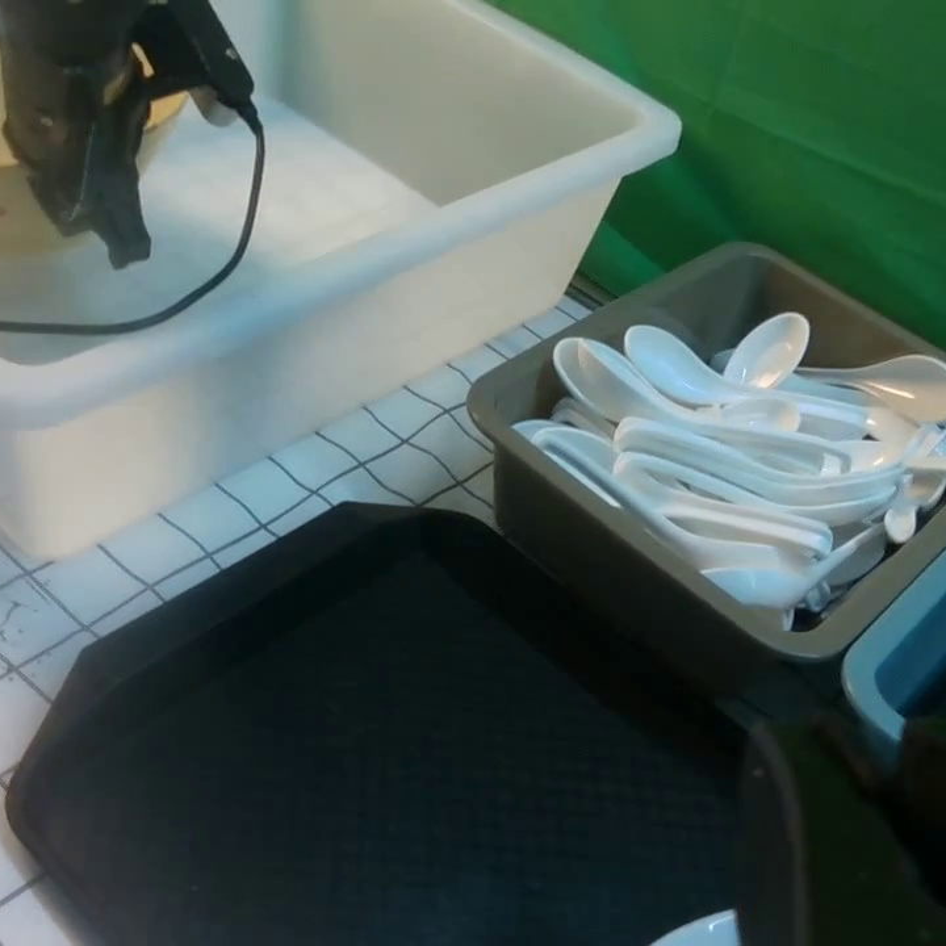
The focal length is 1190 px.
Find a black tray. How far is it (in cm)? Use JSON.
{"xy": [367, 757], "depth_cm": 57.0}
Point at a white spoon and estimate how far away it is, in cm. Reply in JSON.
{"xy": [770, 352], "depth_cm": 72.8}
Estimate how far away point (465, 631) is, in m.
0.637
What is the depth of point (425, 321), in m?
0.724
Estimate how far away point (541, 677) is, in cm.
62.3
